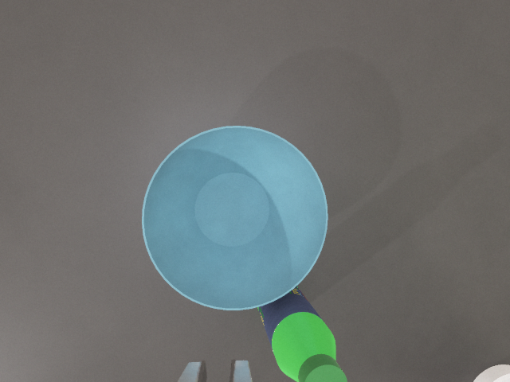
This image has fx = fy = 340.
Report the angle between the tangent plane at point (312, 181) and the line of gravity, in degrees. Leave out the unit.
13
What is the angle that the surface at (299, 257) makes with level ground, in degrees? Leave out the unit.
68
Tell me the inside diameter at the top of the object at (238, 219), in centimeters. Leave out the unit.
15.3
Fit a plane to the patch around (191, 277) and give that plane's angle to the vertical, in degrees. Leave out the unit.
26
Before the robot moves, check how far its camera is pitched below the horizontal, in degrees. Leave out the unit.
81
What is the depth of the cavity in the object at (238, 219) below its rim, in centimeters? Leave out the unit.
6.6
